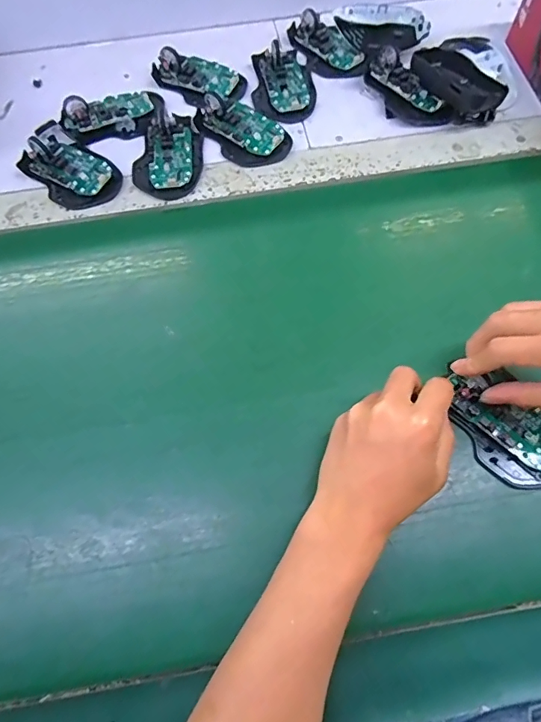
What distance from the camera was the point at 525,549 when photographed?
31.8 centimetres

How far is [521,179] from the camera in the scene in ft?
1.508

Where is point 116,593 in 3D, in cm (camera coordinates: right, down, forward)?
(-10.8, 16.3, 31.0)

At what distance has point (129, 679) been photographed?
0.293 m

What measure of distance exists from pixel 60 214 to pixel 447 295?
0.396 meters

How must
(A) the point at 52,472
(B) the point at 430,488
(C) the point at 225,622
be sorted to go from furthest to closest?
1. (A) the point at 52,472
2. (C) the point at 225,622
3. (B) the point at 430,488

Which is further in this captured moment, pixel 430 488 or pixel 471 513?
pixel 471 513

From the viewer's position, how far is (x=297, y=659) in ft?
0.814

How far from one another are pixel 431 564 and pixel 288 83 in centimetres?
52.2

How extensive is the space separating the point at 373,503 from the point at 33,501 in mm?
255

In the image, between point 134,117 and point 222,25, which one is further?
point 222,25

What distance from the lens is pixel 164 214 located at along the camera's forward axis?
0.452m

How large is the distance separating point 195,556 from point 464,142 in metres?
0.492

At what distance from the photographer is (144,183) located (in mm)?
468

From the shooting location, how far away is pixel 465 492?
0.332 m

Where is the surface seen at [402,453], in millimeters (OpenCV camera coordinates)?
(81, 57, 271)

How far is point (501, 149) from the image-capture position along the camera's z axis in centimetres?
47.6

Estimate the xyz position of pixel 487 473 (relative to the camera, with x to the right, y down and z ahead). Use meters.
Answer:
(0.166, 0.086, 0.337)

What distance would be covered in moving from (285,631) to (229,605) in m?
0.075

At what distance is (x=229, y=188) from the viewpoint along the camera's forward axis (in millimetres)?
465

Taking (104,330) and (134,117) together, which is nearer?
(104,330)

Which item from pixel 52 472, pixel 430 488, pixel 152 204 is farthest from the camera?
pixel 152 204

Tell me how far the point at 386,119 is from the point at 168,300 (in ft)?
1.066
